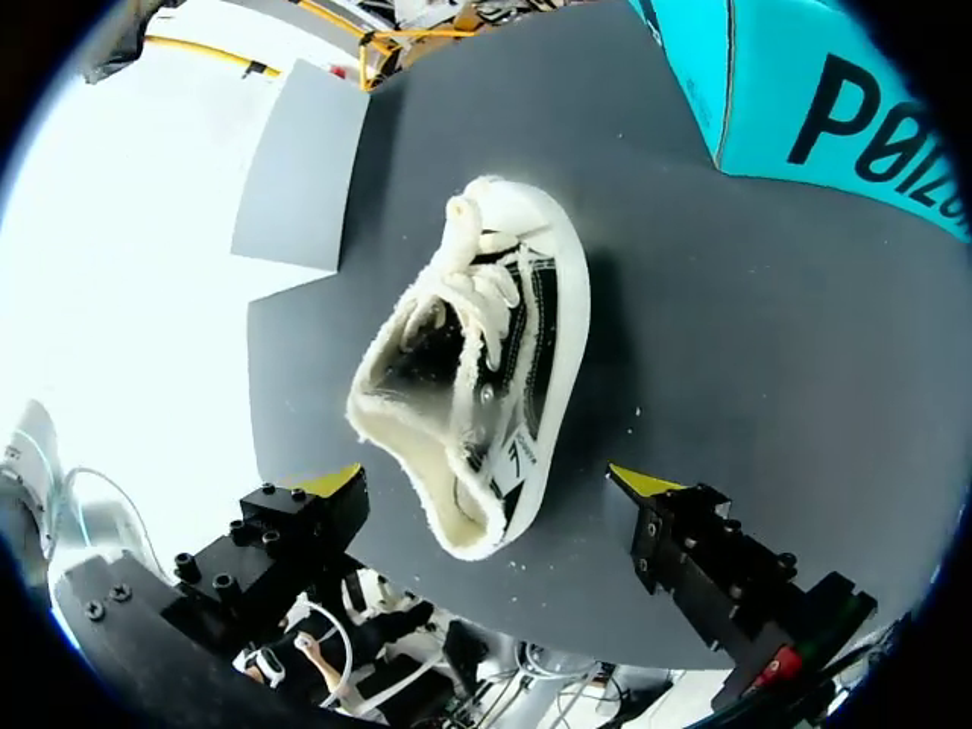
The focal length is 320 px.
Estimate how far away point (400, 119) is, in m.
0.297
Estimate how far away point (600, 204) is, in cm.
19.3
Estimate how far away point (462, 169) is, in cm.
25.1
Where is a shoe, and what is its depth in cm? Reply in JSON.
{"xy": [463, 380], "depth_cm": 14.0}
